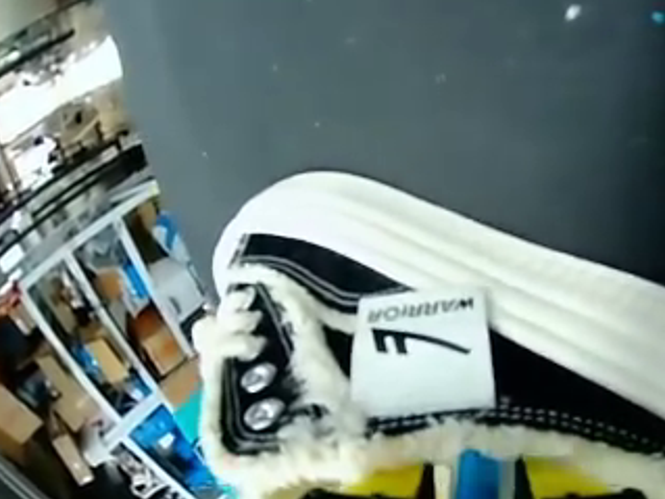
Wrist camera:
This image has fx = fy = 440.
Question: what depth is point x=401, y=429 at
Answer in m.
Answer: 0.091 metres

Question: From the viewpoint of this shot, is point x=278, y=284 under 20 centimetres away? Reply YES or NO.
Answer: YES

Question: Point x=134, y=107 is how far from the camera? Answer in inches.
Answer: 17.2 inches

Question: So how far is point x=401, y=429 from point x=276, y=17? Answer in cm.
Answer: 15.7 centimetres

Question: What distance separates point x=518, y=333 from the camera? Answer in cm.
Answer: 9.6 centimetres

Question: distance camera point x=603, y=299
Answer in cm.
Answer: 9.1 centimetres

